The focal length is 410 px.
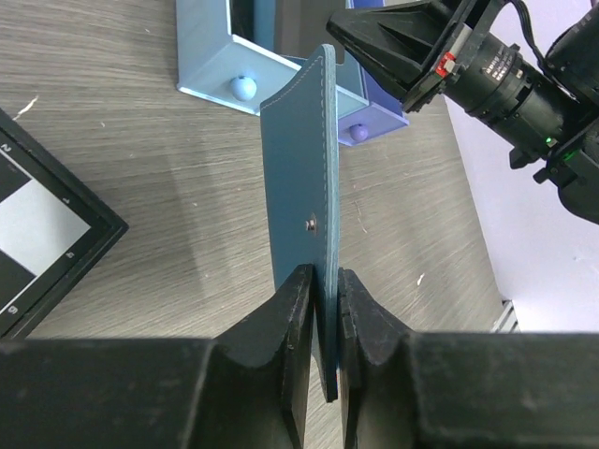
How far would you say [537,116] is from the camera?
11.87 inches

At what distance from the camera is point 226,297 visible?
0.999ft

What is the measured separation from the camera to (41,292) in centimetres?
20.6

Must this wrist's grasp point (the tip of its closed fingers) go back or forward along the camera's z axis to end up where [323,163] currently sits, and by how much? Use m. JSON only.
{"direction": "back", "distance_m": 0.030}

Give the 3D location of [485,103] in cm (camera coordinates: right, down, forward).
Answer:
(14.6, -9.5, 30.7)

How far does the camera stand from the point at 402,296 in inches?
18.98

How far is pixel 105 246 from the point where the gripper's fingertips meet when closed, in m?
0.141

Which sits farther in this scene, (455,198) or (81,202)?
(455,198)

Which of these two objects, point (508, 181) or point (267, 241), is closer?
point (267, 241)

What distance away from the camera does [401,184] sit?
538 millimetres

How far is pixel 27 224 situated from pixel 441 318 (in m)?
0.486

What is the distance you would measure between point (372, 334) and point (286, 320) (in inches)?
0.82

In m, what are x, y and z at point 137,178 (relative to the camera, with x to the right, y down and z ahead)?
(-0.107, -0.031, 0.276)

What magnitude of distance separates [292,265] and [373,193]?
34.7 cm

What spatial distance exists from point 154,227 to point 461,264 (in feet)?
1.670

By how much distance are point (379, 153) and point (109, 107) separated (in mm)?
331

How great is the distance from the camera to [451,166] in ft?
2.246

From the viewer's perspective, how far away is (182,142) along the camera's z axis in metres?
0.306

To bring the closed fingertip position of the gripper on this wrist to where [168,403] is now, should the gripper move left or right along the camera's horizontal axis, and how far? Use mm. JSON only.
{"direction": "left", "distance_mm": 19}

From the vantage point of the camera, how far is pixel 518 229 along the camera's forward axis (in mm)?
710

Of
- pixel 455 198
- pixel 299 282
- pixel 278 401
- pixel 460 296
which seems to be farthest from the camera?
pixel 455 198

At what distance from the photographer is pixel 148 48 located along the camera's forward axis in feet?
0.991

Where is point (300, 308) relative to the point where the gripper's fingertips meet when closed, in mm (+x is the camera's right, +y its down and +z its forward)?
(-8, 3, -46)

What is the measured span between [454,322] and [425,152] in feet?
0.851

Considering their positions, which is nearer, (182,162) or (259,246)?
(182,162)

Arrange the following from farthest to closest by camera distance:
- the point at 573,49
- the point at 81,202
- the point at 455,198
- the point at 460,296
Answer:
the point at 455,198 → the point at 460,296 → the point at 573,49 → the point at 81,202

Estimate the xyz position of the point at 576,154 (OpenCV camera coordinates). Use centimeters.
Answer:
(20.7, -5.2, 28.5)
